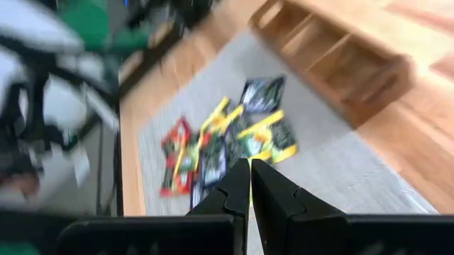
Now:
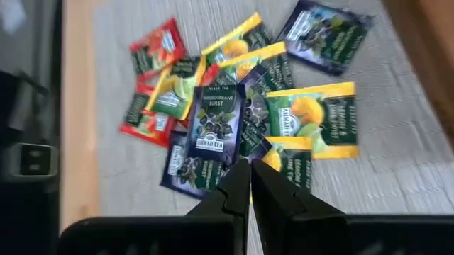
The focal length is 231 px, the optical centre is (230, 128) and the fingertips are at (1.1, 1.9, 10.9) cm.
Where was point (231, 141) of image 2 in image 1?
[223, 169]
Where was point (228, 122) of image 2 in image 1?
[219, 159]
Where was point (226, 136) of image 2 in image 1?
[220, 168]
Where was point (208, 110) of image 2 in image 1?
[208, 157]
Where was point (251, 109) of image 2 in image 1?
[232, 150]
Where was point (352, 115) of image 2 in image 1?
[286, 129]
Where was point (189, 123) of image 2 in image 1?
[199, 170]
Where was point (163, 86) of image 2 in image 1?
[182, 156]
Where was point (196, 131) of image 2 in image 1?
[204, 173]
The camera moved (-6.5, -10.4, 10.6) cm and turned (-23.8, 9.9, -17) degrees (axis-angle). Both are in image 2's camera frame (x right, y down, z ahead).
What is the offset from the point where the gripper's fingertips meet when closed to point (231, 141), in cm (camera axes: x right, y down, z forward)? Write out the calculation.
Match in image 1: (223, 169)
Lens distortion: small
Corrected for the turn = (223, 169) rotated by (23.8, -9.9, 17) degrees = (184, 62)
Parallax in y = 62 - 141 = -79 px
Pixels from centre = 62 - 128 = -66 px
Depth = (focal length × move down - pixels from centre × move ahead) / parallax = (231 × (-10.4) - (-66) × 10.6) / (-79) = (-2402.4 - (-699.6)) / (-79) = -1702.8 / (-79) = 21.6 cm
Right of the camera = (x - centre x) × depth / focal length = (231 - 230) × 21.6 / 231 = 0.1 cm
Down from the camera = (y - centre y) × depth / focal length = (141 - 128) × 21.6 / 231 = 1.2 cm
From the fingertips = (right, down, depth) - fingertips = (0.1, 1.2, 21.6) - (1.1, 1.9, 10.9) = (-1.0, -0.7, 10.7) cm
Would the fingertips close on that exact spot? no
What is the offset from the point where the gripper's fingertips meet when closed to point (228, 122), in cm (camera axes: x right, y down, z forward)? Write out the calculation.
Match in image 1: (219, 159)
Lens distortion: small
Corrected for the turn = (219, 159) rotated by (23.8, -9.9, 17) degrees = (183, 51)
Parallax in y = 51 - 122 = -71 px
Pixels from centre = 51 - 128 = -77 px
Depth = (focal length × move down - pixels from centre × move ahead) / parallax = (231 × (-10.4) - (-77) × 10.6) / (-71) = (-2402.4 - (-816.2)) / (-71) = -1586.2 / (-71) = 22.3 cm
Right of the camera = (x - centre x) × depth / focal length = (228 - 230) × 22.3 / 231 = -0.2 cm
Down from the camera = (y - centre y) × depth / focal length = (122 - 128) × 22.3 / 231 = -0.6 cm
From the fingertips = (right, down, depth) - fingertips = (-0.2, -0.6, 22.3) - (1.1, 1.9, 10.9) = (-1.3, -2.5, 11.4) cm
Would the fingertips close on that exact spot? no
